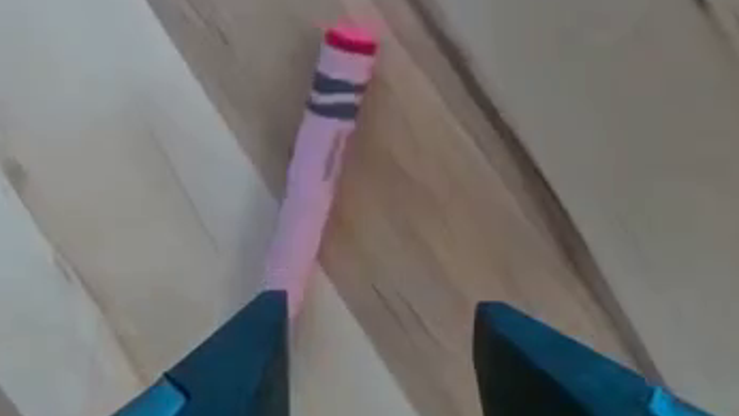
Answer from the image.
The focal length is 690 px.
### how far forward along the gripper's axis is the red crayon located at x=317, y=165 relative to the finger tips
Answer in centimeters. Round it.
2 centimeters

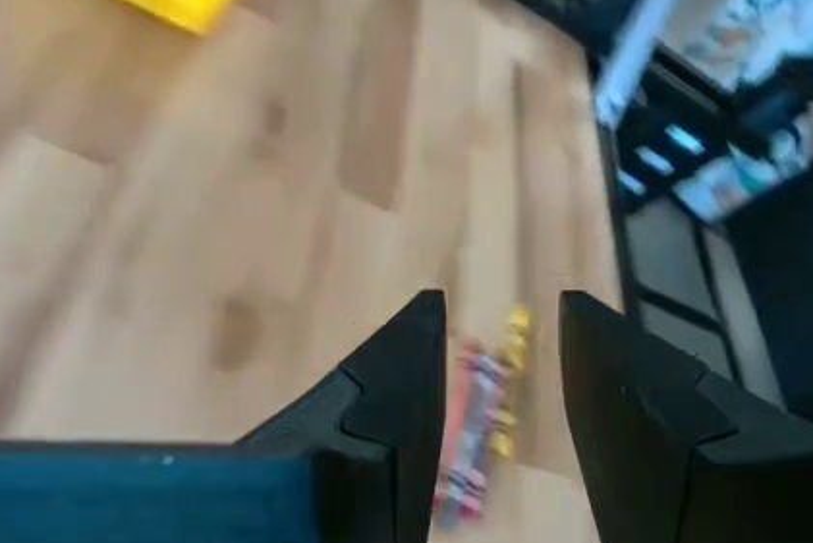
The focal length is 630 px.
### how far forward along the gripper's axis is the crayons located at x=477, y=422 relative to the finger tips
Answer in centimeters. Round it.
16 centimeters

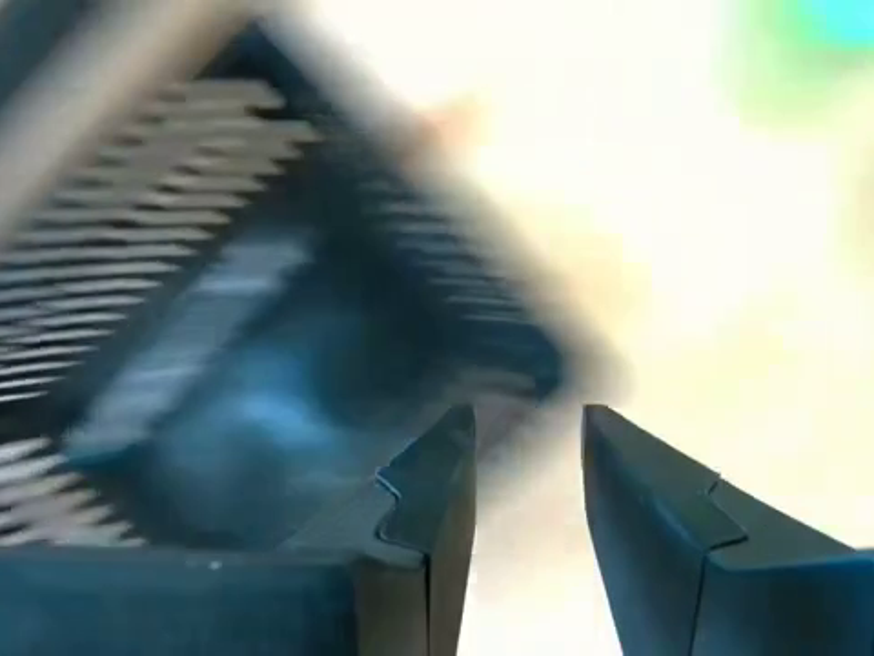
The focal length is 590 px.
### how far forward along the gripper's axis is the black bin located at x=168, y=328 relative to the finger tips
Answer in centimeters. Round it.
6 centimeters

